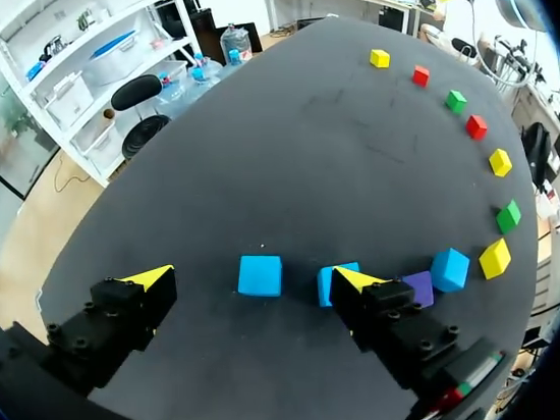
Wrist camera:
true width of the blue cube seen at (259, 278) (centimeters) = 3.1
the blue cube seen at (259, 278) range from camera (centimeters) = 15.0
